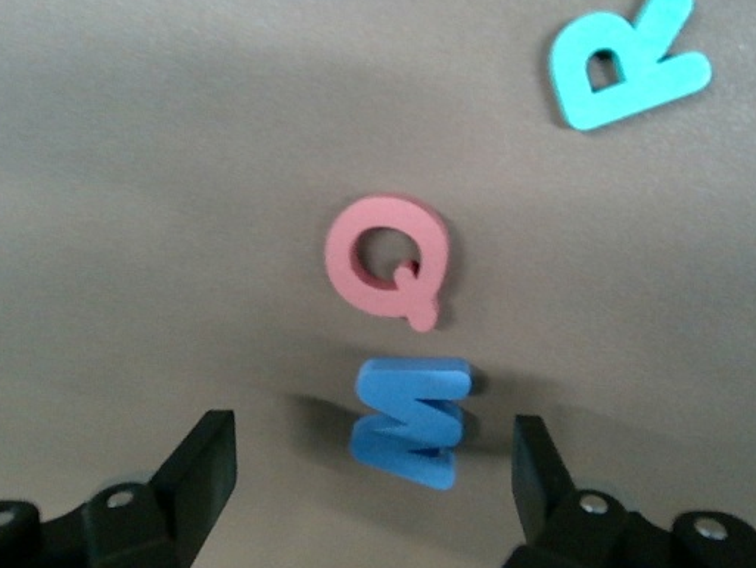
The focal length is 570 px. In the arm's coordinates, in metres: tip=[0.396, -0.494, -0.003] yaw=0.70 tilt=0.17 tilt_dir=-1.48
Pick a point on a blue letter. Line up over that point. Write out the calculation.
Blue letter: at (408, 421)
Where the gripper would land: (374, 451)
Offset right in the picture ≈ 0.010 m
Offset up in the picture ≈ 0.011 m
Picture right, in the arm's axes = (cos(yaw), sin(yaw)) = (cos(0.70), sin(0.70)) = (0.765, 0.644)
Picture up, in the arm's axes = (-sin(yaw), cos(yaw)) = (-0.644, 0.765)
Move = offset right · picture right + offset up · picture up = 0.010 · (0.765, 0.644) + 0.011 · (-0.644, 0.765) = (0.001, 0.015) m
Target = tip + move = (0.396, -0.494) + (0.001, 0.015) = (0.397, -0.479) m
Length of the move = √(0.001² + 0.015²) = 0.015 m
Lined up to begin with (within 0.02 m)? 0.015 < 0.02, so yes
